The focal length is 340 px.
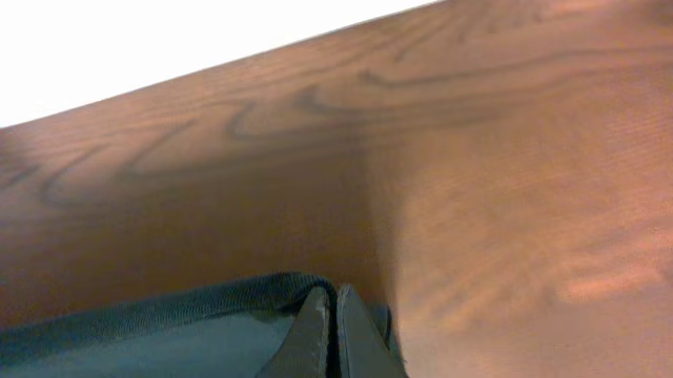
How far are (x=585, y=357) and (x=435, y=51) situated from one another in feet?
1.10

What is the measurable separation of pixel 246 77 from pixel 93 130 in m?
0.20

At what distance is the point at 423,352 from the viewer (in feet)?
1.06

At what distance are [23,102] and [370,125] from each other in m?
0.40

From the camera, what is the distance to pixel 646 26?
359 mm

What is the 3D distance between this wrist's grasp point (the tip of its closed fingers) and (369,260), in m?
0.26

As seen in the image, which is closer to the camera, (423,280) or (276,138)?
(423,280)

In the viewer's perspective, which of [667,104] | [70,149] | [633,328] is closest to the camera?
[633,328]

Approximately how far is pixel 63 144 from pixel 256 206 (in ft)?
0.86

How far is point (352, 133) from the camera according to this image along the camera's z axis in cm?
37.4

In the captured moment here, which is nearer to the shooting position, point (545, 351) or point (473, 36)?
point (545, 351)

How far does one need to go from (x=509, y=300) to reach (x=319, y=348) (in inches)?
12.55

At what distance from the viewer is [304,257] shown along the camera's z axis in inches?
13.93

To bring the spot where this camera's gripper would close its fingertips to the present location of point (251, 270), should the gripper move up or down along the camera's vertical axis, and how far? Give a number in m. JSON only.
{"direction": "down", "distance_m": 0.052}

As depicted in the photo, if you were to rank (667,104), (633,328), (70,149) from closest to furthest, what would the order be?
(633,328)
(667,104)
(70,149)

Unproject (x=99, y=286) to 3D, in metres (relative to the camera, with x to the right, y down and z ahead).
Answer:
(-0.259, 0.109, 0.374)

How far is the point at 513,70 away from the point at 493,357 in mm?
293

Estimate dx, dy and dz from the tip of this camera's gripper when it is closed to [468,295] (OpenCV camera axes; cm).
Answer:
(13.0, 7.0, 23.3)

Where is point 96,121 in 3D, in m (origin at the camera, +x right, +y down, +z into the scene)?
(-0.292, -0.082, 0.416)

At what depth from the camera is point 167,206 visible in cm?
38.3

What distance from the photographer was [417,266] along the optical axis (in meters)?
0.34

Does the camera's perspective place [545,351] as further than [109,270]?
No

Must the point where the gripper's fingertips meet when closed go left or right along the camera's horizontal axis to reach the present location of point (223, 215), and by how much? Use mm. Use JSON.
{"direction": "left", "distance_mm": 120}

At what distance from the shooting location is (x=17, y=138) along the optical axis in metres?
0.42

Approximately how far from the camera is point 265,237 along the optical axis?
1.190 feet

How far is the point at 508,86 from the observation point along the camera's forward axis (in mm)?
364

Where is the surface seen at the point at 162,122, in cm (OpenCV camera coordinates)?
(-20.4, -7.8, 40.5)
